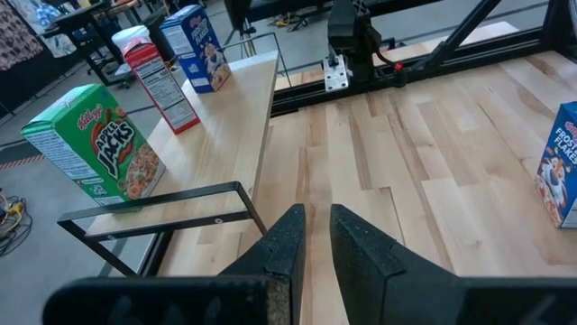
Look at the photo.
**Question:** Moving the green cereal box located at (x=83, y=134) away from the photo's centre by pushing: which side is the pusher on, right or left?
**Answer:** right

**Question:** Moving the green cereal box located at (x=83, y=134) which way, right or left, would make it less off-centre in the picture?
**Answer:** right

